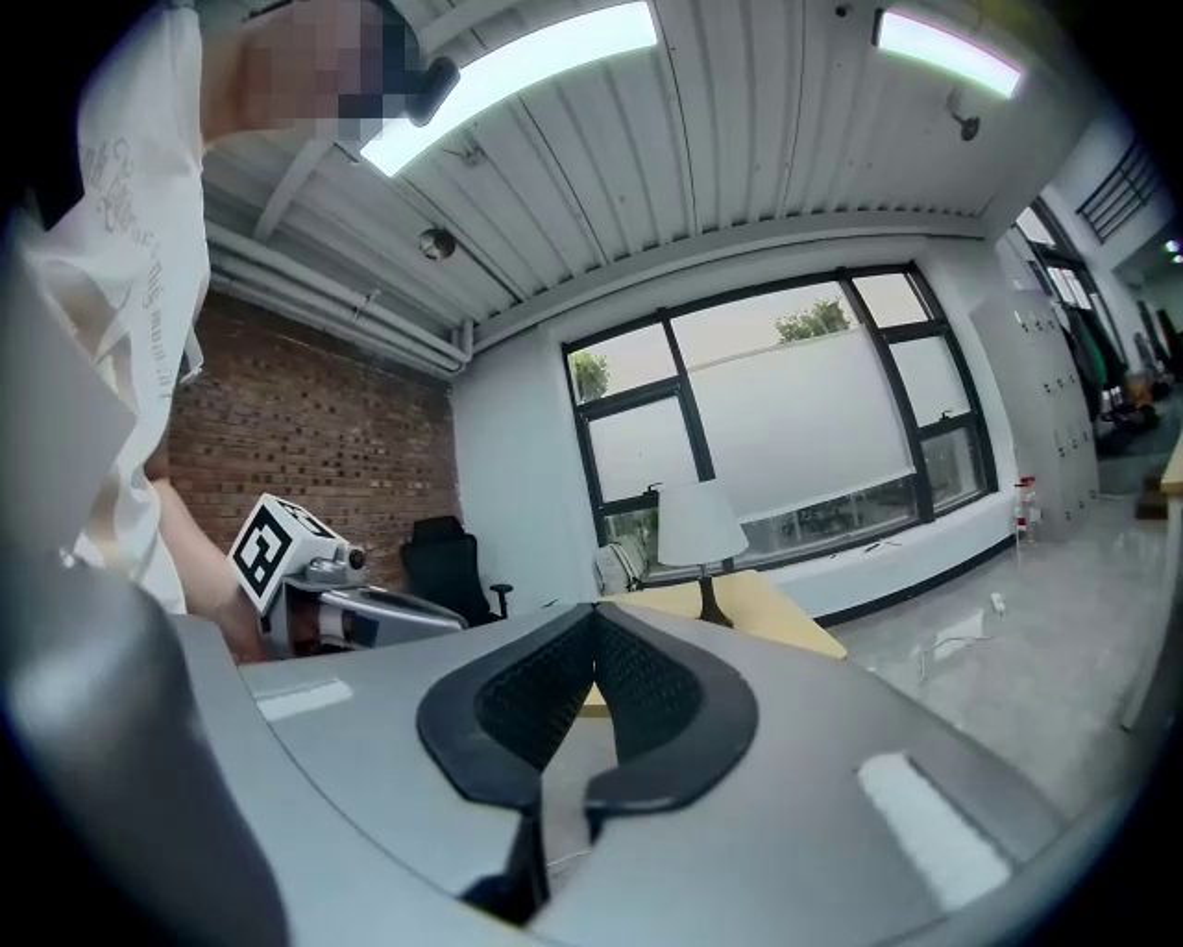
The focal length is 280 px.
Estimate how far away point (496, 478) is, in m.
2.216
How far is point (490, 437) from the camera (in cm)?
226.9
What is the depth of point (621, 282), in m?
1.881
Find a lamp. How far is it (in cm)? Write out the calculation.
Position in the image: (701, 528)
Endpoints: (658, 553), (742, 553)
Apparent size = 742 - 658 = 84 px
Physical size ≈ 18.0 cm
Depth = focal length · physical size / apparent size = 280 · 18.0 / 84 = 60.0 cm
